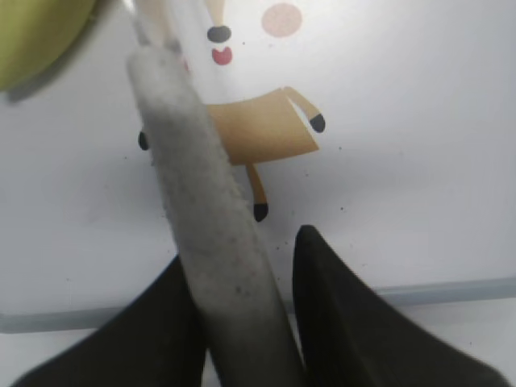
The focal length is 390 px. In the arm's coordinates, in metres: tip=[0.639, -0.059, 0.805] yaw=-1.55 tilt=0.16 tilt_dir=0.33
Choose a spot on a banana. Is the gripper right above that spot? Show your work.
Banana: pixel (38, 28)
Spot straight below the gripper: (255, 261)
Error right in the picture ≈ -0.064 m
Error up in the picture ≈ 0.067 m
Picture right, in the arm's axes = (cos(yaw), sin(yaw)) = (cos(-1.55), sin(-1.55)) = (0.021, -1.000)
Picture up, in the arm's axes = (-sin(yaw), cos(yaw)) = (1.000, 0.021)
Move = error right × picture right + error up × picture up = -0.064 × (0.021, -1.000) + 0.067 × (1.000, 0.021) = (0.066, 0.065) m
Target = tip + move = (0.639, -0.059) + (0.066, 0.065) = (0.705, 0.006) m
Length of the move = √(0.066² + 0.065²) = 0.093 m
Lined up (within 0.02 m)? 0.093 ≥ 0.02, so no
